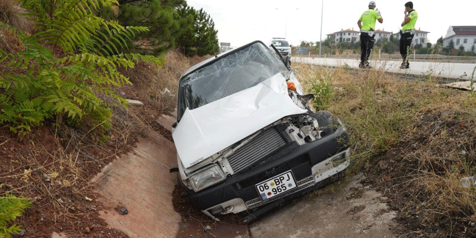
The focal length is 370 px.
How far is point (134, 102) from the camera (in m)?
6.961
